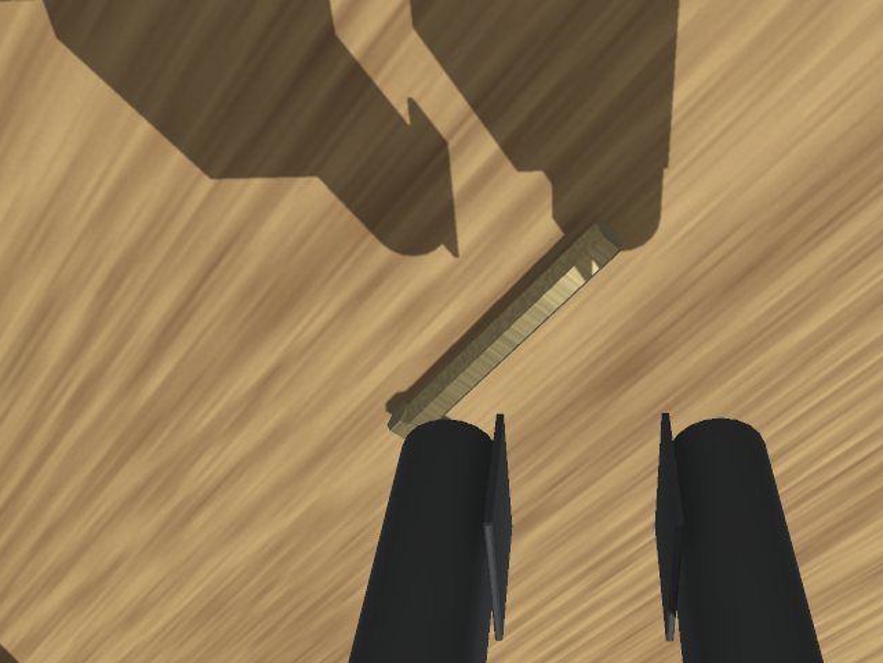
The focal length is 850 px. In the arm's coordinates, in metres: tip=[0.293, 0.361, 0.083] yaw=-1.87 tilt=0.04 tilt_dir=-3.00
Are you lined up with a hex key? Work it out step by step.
Hex key: pixel (509, 329)
Spot straight below the gripper: (577, 291)
Offset right in the picture ≈ -0.012 m
Offset up in the picture ≈ -0.006 m
Picture right, in the arm's axes = (cos(yaw), sin(yaw)) = (cos(-1.87), sin(-1.87)) = (-0.295, -0.956)
Picture up, in the arm's axes = (-sin(yaw), cos(yaw)) = (0.956, -0.295)
Move = offset right × picture right + offset up × picture up = -0.012 × (-0.295, -0.956) + (-0.006) × (0.956, -0.295) = (-0.002, 0.013) m
New position = tip + move = (0.293, 0.361) + (-0.002, 0.013) = (0.291, 0.374) m
Distance to move = √((-0.002)² + 0.013²) = 0.013 m
Lined up (within 0.02 m)? 0.013 < 0.02, so yes
